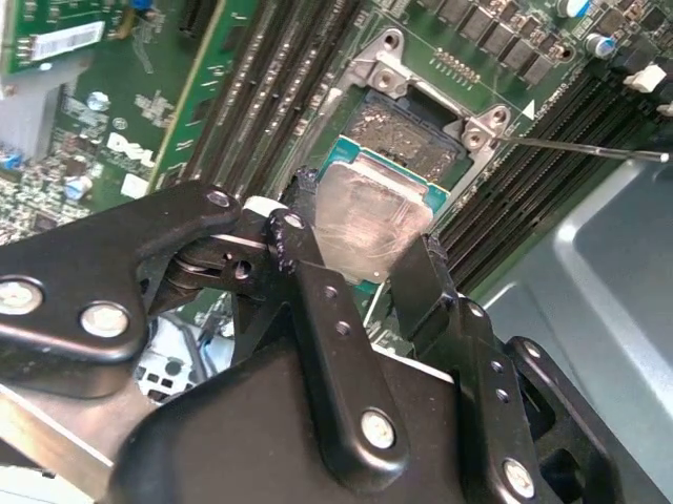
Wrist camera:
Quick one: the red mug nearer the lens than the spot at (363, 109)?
I can't spot any red mug.

